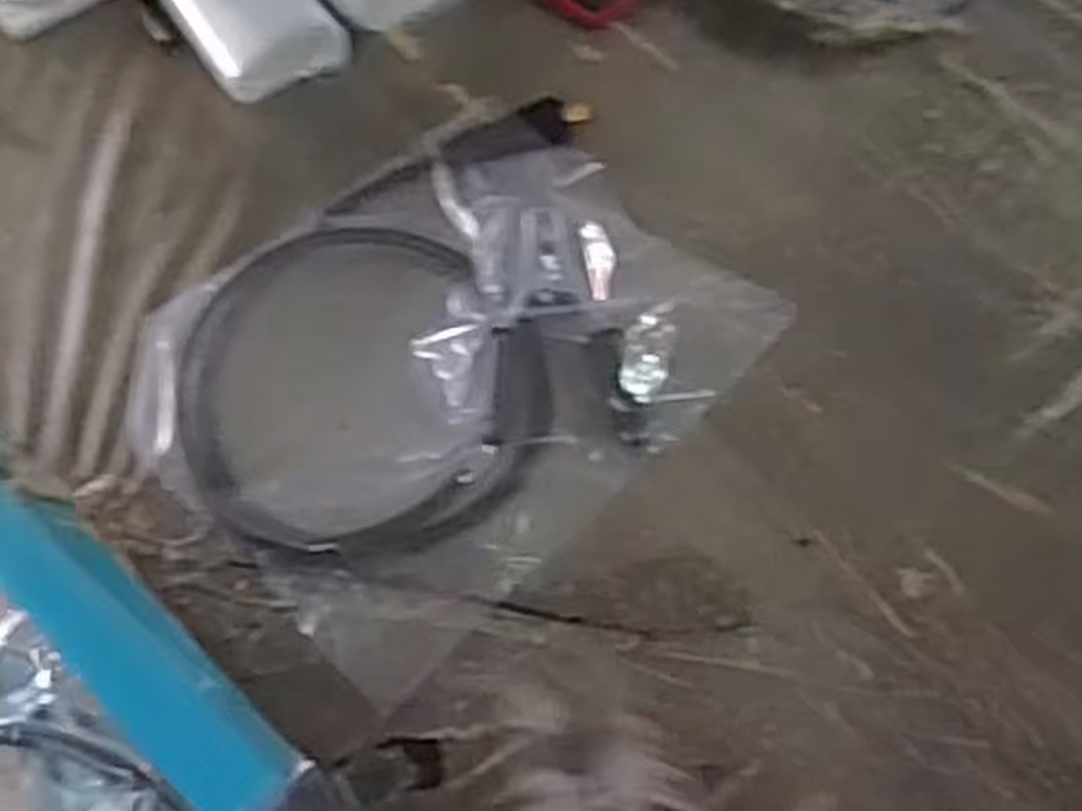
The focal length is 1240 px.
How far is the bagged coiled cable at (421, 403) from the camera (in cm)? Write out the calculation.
Edges: (180, 503), (571, 113)
Real size ≈ 29.6 cm
Size in the image = √((571 − 180)² + (503 − 113)²) = 552 px
Depth = focal length × real size / size in the image = 1240 × 29.6 / 552 = 66.5 cm
